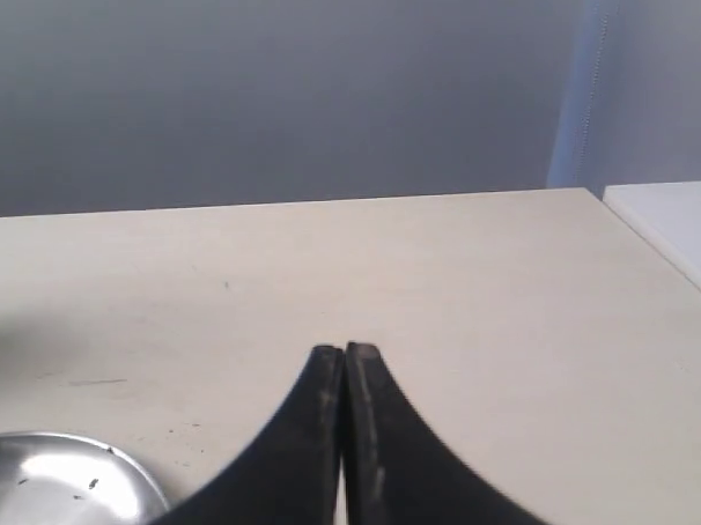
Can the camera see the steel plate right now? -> Yes
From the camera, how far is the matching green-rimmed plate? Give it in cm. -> I can't spot any matching green-rimmed plate.
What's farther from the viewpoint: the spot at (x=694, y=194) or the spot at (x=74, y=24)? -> The spot at (x=74, y=24)
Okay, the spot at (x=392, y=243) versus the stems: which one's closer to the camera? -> I'd need a view that shows the stems, and this one doesn't.
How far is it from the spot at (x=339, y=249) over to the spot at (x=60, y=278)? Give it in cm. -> About 28.4 cm
